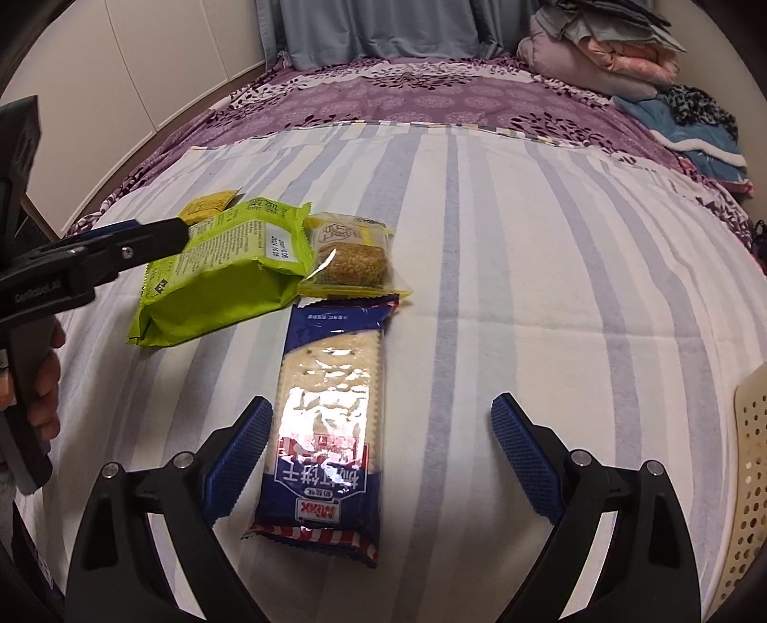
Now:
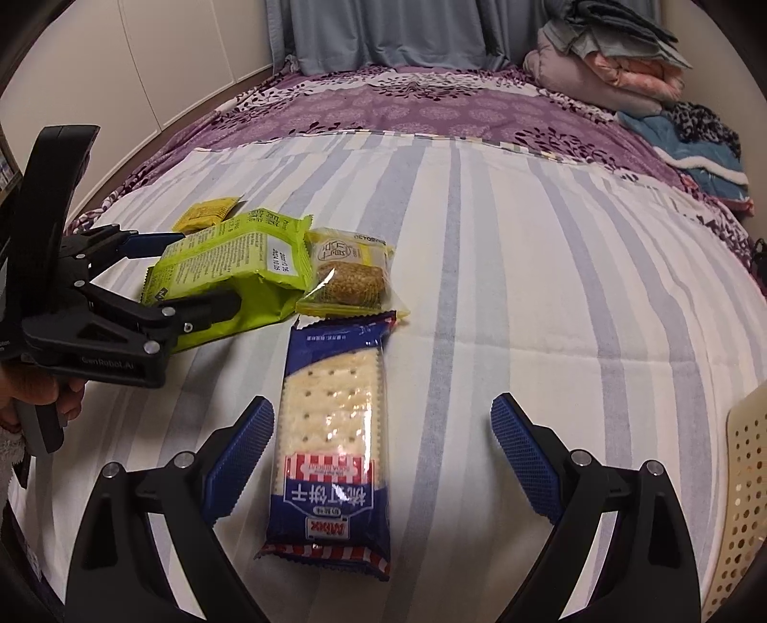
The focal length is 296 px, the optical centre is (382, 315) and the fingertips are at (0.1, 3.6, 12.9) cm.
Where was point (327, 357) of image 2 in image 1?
[327, 337]
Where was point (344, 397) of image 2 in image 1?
[342, 378]
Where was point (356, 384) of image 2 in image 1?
[355, 365]
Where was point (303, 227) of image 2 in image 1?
[302, 214]
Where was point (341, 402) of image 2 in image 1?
[339, 383]
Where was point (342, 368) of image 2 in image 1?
[342, 349]
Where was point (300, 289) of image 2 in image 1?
[300, 275]
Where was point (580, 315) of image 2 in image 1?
[584, 292]
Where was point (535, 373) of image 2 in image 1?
[541, 349]
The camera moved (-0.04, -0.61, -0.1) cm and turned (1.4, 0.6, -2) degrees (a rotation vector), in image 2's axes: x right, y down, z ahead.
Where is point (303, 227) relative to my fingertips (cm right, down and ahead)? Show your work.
In image 1: (302, 214)
Lens distortion: small
Without the rotation = (302, 214) rotated by (-1.4, -0.6, 2) degrees = (303, 219)
Disparity in y = 219 − 227 = -8 px, too small to triangulate
Depth ≈ 18.9 cm
Right of the camera ≈ -5.3 cm
Down from the camera ≈ -6.0 cm
Offset = (right, down, depth) − fingertips = (-5.3, -6.0, 18.9) − (0.1, 3.6, 12.9) = (-5.4, -9.6, 6.0) cm
Between the fingers? no
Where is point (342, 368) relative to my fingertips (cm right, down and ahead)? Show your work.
In image 1: (342, 349)
Lens distortion: small
Without the rotation = (342, 349) rotated by (-1.4, -0.6, 2) degrees = (337, 355)
Disparity in y = 355 − 368 = -13 px
Pixels from centre = 355 − 315 = 40 px
Depth = (focal length × move down − pixels from centre × move ahead) / disparity = (296 × (-0.61) − 40 × (-0.1)) / (-13) = (-180.56 − (-4)) / (-13) = -176.56 / (-13) = 13.6 cm
Right of the camera = (x − centre x) × depth / focal length = (342 − 382) × 13.6 / 296 = -1.8 cm
Down from the camera = (y − centre y) × depth / focal length = (368 − 315) × 13.6 / 296 = 2.4 cm
Offset = (right, down, depth) − fingertips = (-1.8, 2.4, 13.6) − (0.1, 3.6, 12.9) = (-1.9, -1.2, 0.7) cm
Between the fingers? maybe
